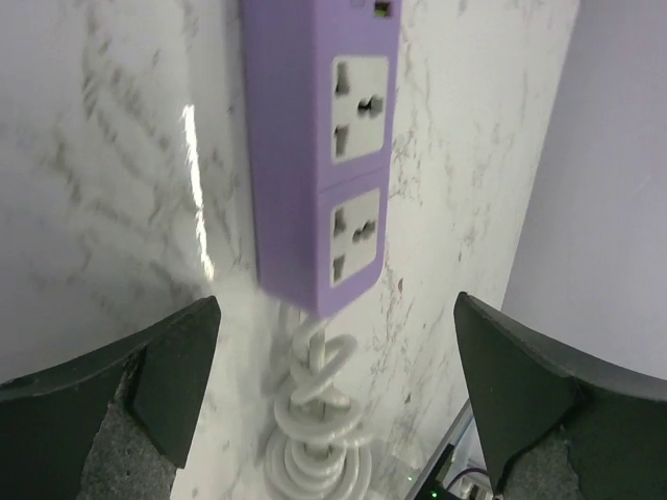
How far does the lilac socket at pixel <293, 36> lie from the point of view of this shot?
12.0 cm.
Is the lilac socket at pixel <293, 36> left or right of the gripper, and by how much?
1.2 cm to the left.
